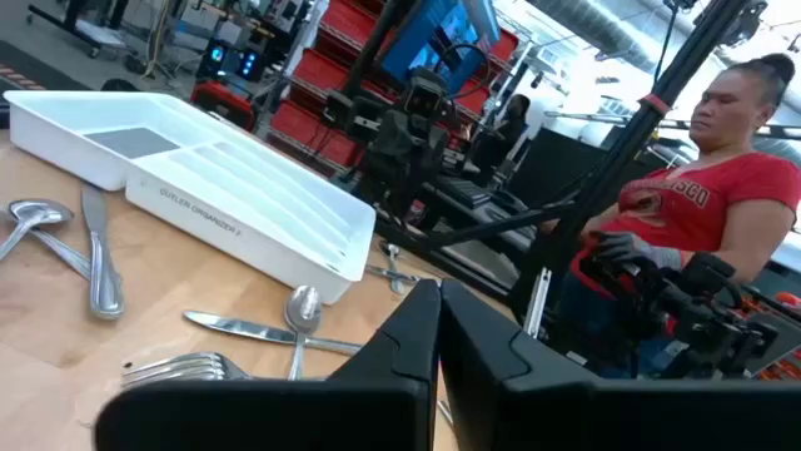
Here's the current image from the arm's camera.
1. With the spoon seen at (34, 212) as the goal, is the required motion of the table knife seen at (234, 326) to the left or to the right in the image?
Left
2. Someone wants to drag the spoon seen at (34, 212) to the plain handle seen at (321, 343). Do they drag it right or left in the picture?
Right
